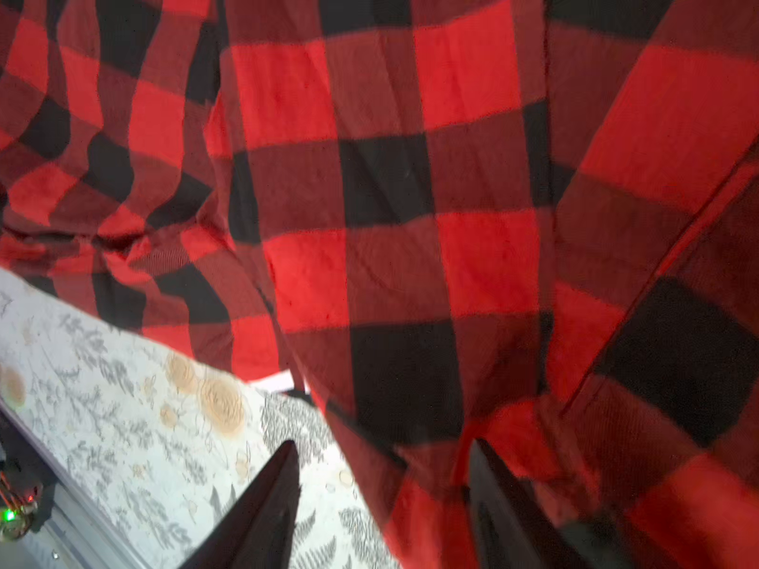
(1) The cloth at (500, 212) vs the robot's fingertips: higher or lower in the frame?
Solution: The cloth at (500, 212) is higher in the frame.
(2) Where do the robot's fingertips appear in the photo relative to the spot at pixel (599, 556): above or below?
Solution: In the photo, the robot's fingertips are above the spot at pixel (599, 556).
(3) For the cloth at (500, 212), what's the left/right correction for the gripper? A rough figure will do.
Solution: 5 centimeters right, roughly.
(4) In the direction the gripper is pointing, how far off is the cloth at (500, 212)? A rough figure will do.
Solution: The cloth at (500, 212): 6 centimeters.
